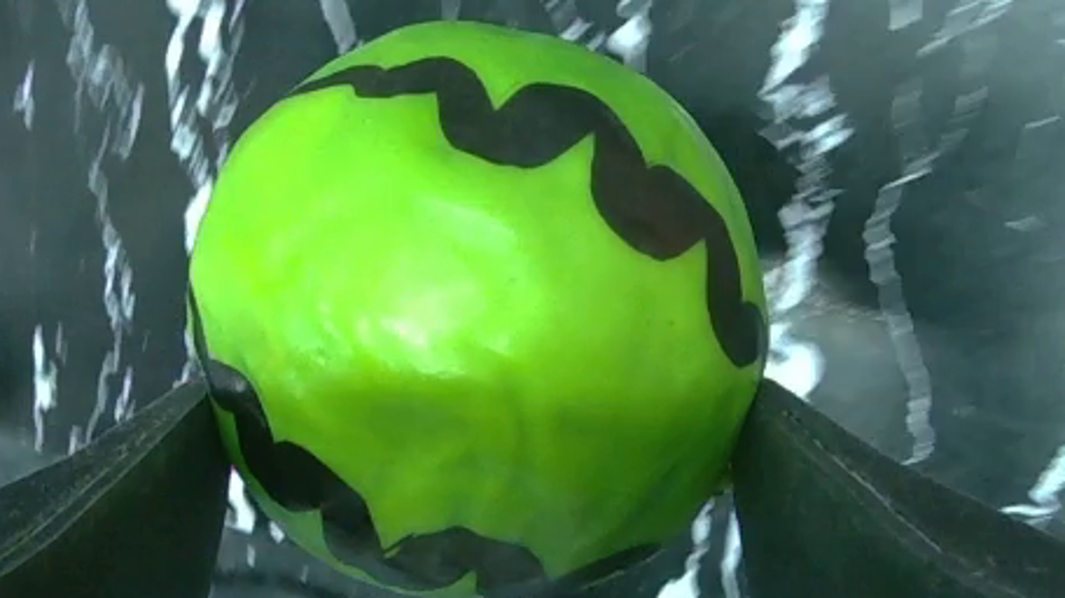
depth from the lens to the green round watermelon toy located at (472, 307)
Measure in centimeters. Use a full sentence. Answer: Along the camera's viewing axis, the green round watermelon toy located at (472, 307) is 11.0 cm out.
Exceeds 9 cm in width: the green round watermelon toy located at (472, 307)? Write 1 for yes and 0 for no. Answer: 0
